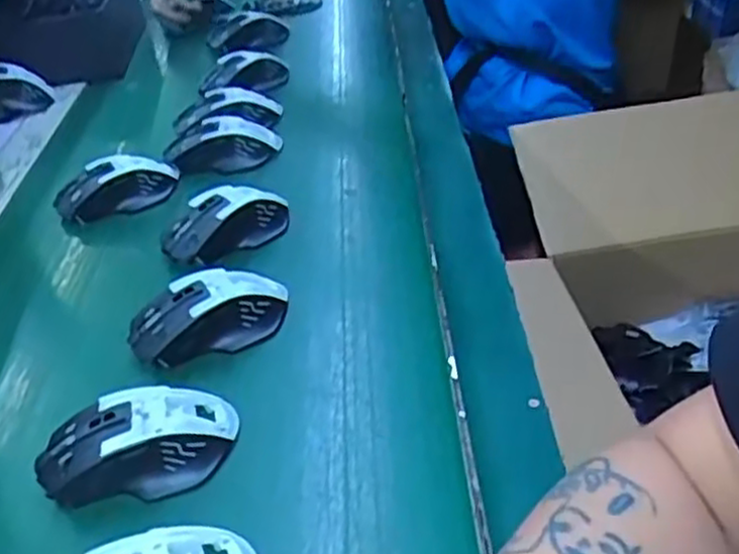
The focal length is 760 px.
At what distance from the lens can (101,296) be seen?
2.333 feet

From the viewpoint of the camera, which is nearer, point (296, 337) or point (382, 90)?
point (296, 337)

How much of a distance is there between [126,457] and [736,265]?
0.685m

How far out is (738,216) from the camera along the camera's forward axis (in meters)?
1.138

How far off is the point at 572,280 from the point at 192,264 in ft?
1.387

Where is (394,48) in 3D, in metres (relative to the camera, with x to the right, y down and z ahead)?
(0.030, -0.281, 0.942)

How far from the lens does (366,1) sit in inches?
40.85

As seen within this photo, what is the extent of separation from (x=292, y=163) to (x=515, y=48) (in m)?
0.405

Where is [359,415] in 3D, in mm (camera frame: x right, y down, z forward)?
(-6, 87, 479)

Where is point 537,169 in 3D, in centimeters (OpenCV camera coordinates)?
(21.7, -14.0, 98.8)

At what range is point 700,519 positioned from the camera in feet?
1.026

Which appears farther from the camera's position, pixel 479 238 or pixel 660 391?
pixel 660 391

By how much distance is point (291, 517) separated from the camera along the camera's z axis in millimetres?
423

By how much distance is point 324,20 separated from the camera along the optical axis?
40.79 inches

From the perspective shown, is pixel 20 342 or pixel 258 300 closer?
pixel 258 300

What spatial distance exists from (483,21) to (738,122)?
1.155 ft

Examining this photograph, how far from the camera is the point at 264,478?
44.4 centimetres

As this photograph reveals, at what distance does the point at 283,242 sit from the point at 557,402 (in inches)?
11.13

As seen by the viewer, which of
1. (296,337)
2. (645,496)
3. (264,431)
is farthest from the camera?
(296,337)

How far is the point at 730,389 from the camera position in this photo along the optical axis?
0.293 metres

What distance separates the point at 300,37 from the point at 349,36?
128 millimetres

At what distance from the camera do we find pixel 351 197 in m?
0.681

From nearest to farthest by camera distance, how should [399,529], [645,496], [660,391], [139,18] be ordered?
[645,496] < [399,529] < [660,391] < [139,18]
